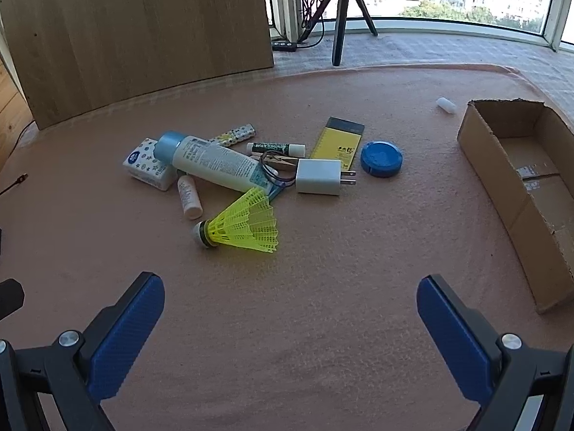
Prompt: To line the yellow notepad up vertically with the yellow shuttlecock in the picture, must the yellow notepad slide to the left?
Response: Yes.

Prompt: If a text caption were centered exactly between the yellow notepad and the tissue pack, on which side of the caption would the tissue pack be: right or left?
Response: Left.

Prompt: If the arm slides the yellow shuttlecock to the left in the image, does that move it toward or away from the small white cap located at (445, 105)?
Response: Away from.

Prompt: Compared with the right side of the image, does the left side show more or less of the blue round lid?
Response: Less.

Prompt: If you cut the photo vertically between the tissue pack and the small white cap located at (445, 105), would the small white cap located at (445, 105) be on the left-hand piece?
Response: No.

